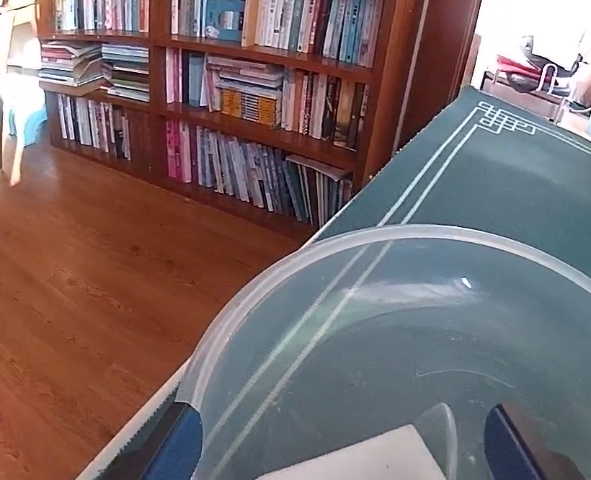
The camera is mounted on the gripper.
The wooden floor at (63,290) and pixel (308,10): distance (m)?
1.05 m
